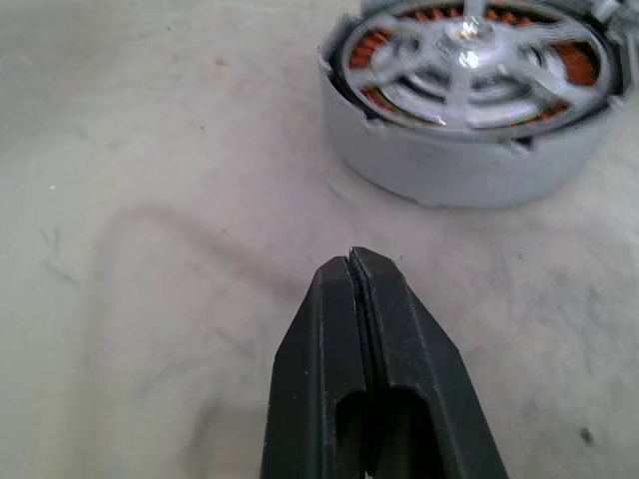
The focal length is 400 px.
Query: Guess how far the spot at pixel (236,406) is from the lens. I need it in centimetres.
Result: 9.5 cm
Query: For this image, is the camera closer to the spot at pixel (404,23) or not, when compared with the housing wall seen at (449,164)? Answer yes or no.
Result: No
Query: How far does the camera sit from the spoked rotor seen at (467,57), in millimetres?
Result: 130 mm
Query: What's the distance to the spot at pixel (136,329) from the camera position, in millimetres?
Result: 109 mm
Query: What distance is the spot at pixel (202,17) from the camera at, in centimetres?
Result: 22.5 cm
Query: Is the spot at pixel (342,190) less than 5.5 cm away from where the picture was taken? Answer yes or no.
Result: No
